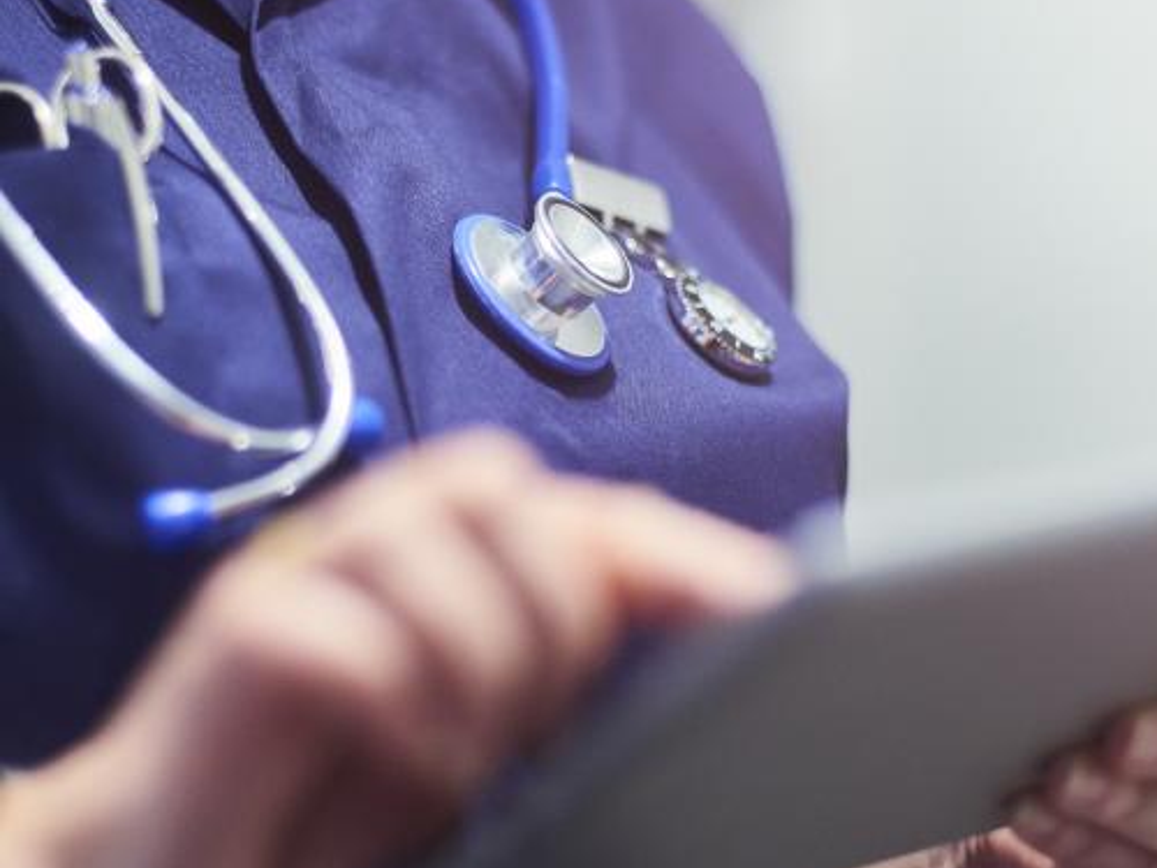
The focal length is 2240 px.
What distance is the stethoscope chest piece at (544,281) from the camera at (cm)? 51.9 cm.
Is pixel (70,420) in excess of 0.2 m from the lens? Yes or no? Yes.
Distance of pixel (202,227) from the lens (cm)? 48.0 cm.
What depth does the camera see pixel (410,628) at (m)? 0.354 m.
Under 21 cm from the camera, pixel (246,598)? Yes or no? No.
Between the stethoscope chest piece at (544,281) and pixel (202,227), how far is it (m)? 0.082 m.
